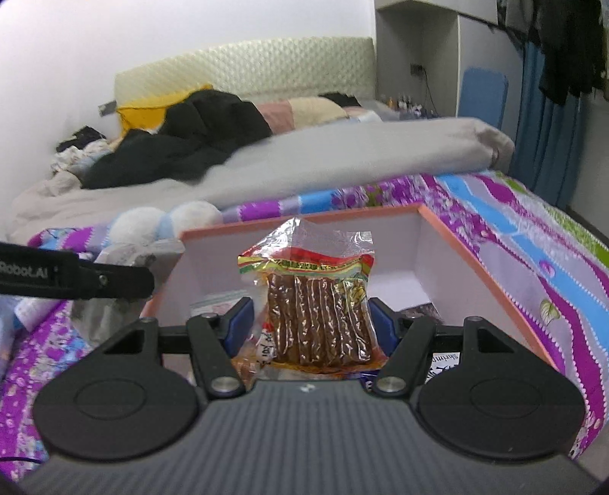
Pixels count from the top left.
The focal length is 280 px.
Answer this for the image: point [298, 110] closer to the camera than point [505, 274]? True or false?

false

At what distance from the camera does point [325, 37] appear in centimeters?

approx. 155.1 cm

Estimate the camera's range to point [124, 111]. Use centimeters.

approx. 139.4 cm

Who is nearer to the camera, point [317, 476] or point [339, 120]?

point [317, 476]

